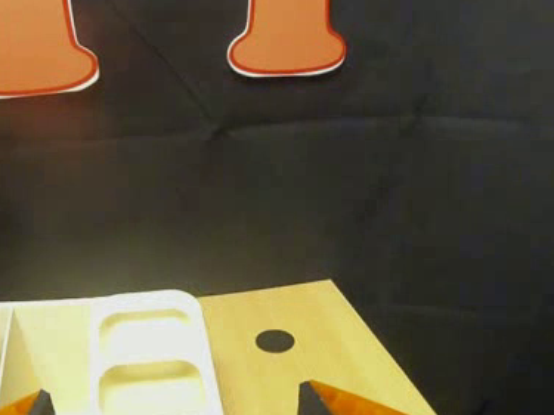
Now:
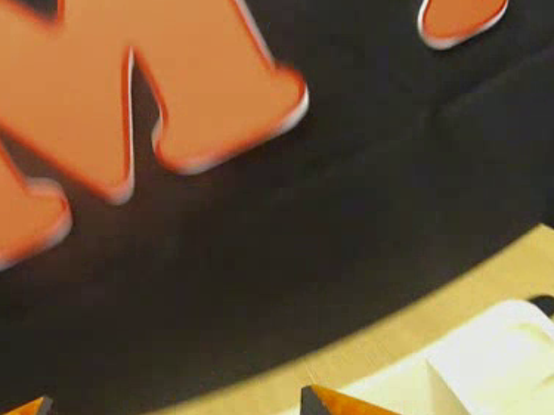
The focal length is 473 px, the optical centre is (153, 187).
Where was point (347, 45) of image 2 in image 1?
[148, 45]
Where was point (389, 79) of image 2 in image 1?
[182, 86]
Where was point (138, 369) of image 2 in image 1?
out of view
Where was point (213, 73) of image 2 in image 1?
[28, 35]
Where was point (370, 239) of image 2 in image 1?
[120, 207]
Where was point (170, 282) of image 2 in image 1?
out of view
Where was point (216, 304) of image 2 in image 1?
out of view
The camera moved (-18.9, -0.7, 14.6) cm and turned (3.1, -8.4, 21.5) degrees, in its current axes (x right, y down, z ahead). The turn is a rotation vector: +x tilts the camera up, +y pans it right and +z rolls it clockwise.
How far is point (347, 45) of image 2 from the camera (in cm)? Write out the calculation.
Match in image 1: (148, 45)
Lens distortion: too large to triangulate
Depth ≈ 43.3 cm
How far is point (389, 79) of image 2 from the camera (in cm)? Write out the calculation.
Match in image 1: (182, 86)
Lens distortion: too large to triangulate
Depth ≈ 45.3 cm
